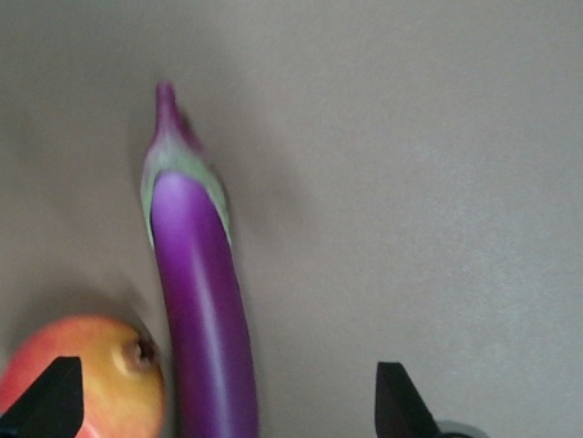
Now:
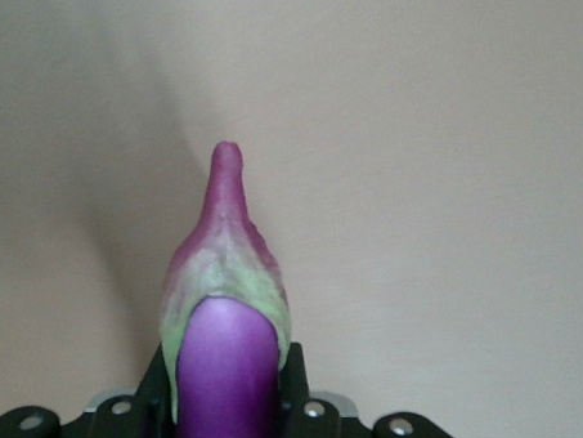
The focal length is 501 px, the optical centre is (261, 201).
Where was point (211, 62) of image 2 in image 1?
out of view
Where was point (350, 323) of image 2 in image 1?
[450, 177]
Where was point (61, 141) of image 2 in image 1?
[185, 45]
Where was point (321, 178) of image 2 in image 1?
[413, 48]
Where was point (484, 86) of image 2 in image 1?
out of view
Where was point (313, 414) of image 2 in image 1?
on the gripper
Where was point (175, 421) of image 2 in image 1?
on the gripper
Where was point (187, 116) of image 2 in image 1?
[289, 8]
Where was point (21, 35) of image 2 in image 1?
out of view
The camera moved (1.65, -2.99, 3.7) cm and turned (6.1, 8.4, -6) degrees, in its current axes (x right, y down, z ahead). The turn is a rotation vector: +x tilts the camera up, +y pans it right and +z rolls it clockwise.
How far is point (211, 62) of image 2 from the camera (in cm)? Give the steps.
Same point in image 1: out of view, so can't triangulate
Estimated depth ≈ 20.1 cm
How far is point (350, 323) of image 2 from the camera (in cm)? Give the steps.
Same point in image 1: (450, 177)
Lens distortion: small
With the camera's turn undone = (450, 177) rotated by (-6.1, -8.4, 6) degrees = (369, 246)
Parallax in y = 246 − 323 = -77 px
Pixels from centre = 246 − 201 = 45 px
Depth = (focal length × move down − pixels from centre × move ahead) / parallax = (501 × (-2.99) − 45 × 3.7) / (-77) = (-1497.99 − 166.5) / (-77) = -1664.49 / (-77) = 21.6 cm
